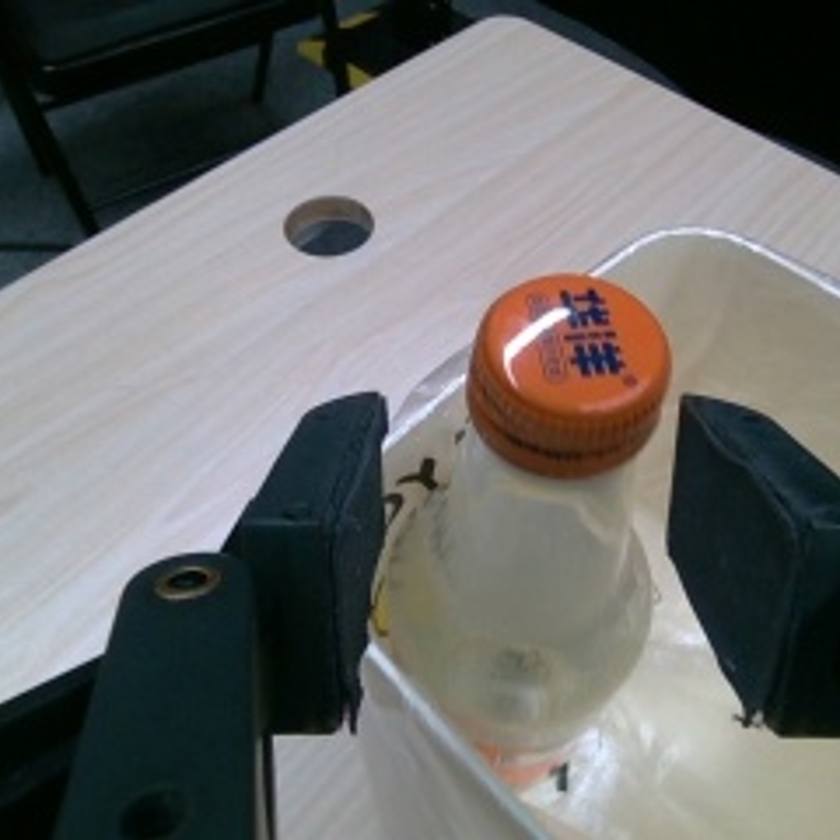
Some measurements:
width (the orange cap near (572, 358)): 2.1 cm
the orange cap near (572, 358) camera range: 8.5 cm
